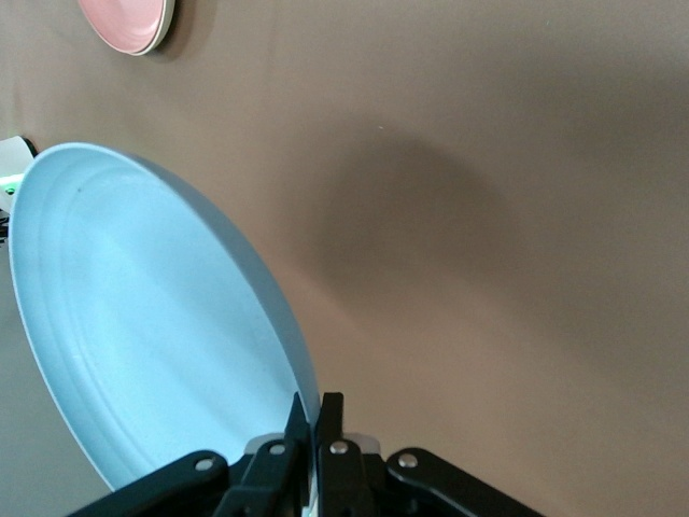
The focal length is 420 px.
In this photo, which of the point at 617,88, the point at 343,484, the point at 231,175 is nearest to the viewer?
the point at 343,484

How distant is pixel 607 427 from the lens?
343mm

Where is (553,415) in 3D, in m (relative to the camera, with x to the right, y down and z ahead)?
(0.185, 0.139, 0.370)

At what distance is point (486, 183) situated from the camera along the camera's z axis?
347mm

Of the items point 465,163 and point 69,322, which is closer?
point 69,322

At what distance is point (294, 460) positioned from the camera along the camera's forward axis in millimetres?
113

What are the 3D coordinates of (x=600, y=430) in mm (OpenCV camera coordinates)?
(213, 143, 347)

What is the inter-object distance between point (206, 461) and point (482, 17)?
34.0 cm

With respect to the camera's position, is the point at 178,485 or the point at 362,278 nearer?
the point at 178,485

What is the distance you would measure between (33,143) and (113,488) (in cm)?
113.0

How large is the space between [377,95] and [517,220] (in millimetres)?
170

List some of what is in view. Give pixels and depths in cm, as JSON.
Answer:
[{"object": "blue plate", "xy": [140, 334], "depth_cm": 21.2}]

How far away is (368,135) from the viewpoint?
405 millimetres

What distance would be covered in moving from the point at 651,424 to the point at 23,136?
1377 millimetres

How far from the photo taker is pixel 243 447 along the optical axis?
20.0cm

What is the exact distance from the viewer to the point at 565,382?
0.354 metres

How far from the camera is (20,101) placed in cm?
99.7

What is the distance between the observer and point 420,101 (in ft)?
1.188
